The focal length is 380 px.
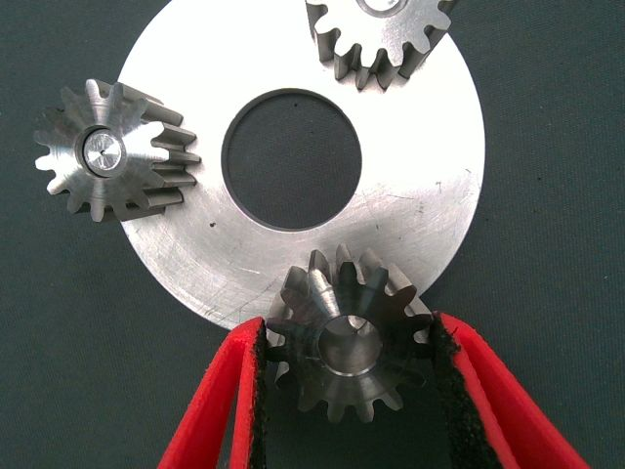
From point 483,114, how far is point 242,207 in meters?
0.09

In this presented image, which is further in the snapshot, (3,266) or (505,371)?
(3,266)

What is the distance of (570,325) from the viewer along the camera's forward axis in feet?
0.48

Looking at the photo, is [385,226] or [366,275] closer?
[366,275]

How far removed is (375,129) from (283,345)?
7.9 cm

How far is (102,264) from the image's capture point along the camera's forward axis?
0.486 feet

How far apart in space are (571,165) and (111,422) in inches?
8.24

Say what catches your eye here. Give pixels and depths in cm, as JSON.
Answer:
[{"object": "plate", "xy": [430, 185], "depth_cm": 13.2}]

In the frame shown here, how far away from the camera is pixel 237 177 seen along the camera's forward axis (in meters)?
0.14

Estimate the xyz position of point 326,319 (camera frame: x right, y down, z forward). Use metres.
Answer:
(0.003, 0.019, 0.089)

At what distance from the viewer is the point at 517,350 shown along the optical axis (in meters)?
0.15

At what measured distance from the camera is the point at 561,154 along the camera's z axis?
136 mm

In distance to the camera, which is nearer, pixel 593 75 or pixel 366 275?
pixel 366 275

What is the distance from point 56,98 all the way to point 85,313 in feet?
0.28

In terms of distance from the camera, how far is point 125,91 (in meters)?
0.11

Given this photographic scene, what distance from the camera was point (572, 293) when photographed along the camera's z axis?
0.470 feet

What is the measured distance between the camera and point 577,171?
13.6 cm

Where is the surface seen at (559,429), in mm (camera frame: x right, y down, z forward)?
(99, 77, 152)
